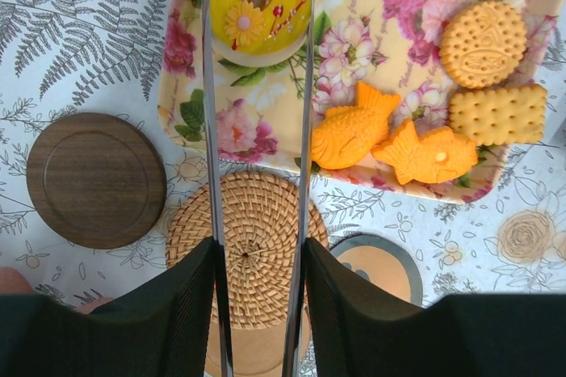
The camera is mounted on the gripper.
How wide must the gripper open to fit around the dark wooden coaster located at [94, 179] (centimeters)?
Around 8.9 cm.
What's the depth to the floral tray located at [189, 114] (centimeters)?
Around 21.5 cm.
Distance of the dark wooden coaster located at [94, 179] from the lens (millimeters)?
Around 221 mm.
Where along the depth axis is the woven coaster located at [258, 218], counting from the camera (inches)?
Around 8.9 in.
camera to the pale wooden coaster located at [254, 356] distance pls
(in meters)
Around 0.252 m.
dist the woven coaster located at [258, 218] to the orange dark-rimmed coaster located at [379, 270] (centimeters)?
Around 9.4 cm.
